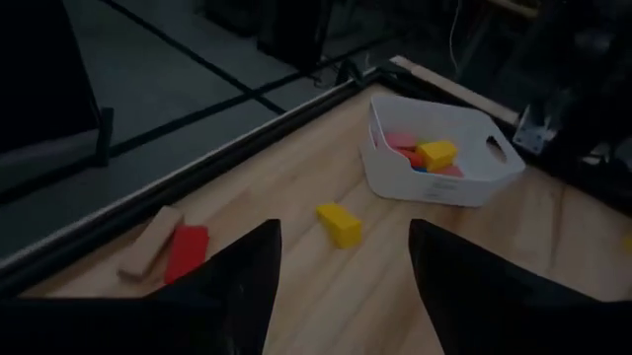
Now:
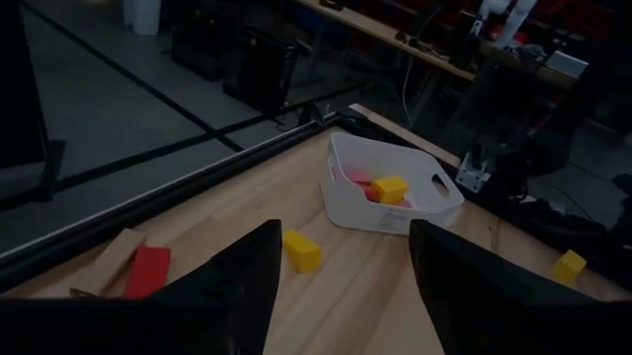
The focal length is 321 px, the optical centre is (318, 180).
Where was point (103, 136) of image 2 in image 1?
[146, 101]
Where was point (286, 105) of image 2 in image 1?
[323, 59]
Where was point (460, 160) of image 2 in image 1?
[519, 116]
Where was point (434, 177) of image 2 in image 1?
[489, 139]
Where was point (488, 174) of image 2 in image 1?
[552, 131]
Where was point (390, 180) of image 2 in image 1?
[438, 146]
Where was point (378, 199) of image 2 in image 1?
[424, 167]
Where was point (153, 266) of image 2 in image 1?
[191, 246]
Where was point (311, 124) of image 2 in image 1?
[349, 84]
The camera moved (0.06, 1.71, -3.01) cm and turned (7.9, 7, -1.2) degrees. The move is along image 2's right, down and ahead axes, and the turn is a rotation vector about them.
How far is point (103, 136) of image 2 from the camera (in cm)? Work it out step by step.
In image 1: (146, 101)
Lens distortion: small
With the camera's turn undone = (146, 101) rotated by (-7.9, -7, 1.2) degrees = (98, 138)
Parallax in x = 98 - 103 = -5 px, too small to triangulate
Depth by eye ≈ 178.1 cm
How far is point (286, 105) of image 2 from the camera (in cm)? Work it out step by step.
In image 1: (323, 59)
Lens distortion: small
With the camera's turn undone = (323, 59) rotated by (-7.9, -7, 1.2) degrees = (286, 107)
Parallax in y = 107 - 105 = 2 px, too small to triangulate
Depth by eye ≈ 275.8 cm
